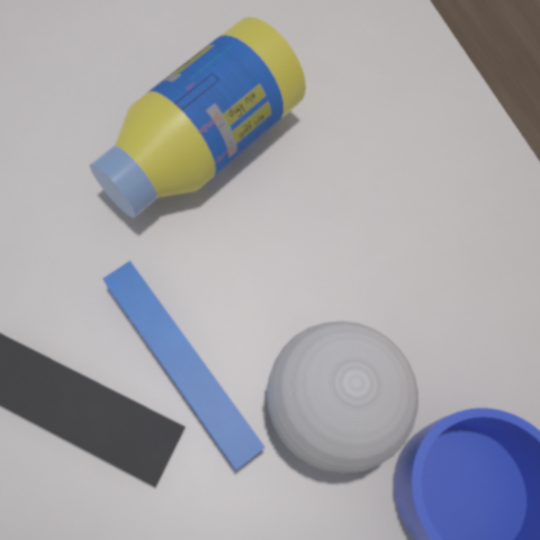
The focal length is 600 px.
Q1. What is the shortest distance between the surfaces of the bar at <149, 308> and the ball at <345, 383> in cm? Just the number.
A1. 0.9

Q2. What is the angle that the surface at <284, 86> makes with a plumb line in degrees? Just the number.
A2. 32

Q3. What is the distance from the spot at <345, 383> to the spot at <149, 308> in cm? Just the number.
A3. 9.3

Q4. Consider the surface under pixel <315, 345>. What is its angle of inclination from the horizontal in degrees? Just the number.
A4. 42

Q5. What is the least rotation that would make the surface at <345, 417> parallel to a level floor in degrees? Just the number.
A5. 23

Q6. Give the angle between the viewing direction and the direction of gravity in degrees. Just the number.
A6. 21

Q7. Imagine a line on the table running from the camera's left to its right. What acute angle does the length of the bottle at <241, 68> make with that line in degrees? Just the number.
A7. 46

